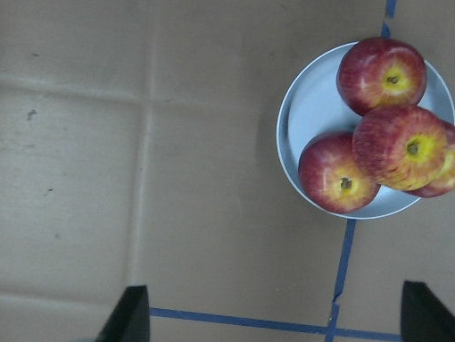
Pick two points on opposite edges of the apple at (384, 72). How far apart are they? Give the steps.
Physical span ≈ 7.5 cm
Edge pixels: (337, 82), (424, 64)
Span in the image = √((424 − 337)² + (82 − 64)²) = 89 px
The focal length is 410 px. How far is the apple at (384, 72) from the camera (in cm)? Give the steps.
Distance from the camera = focal length × physical span ÷ span in the image = 410 × 7.5 ÷ 89 = 34.6 cm
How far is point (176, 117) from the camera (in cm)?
43.2
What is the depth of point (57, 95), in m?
0.42
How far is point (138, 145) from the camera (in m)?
0.44
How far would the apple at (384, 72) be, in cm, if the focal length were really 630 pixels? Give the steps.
Distance from the camera = focal length × physical span ÷ span in the image = 630 × 7.5 ÷ 89 = 53.1 cm
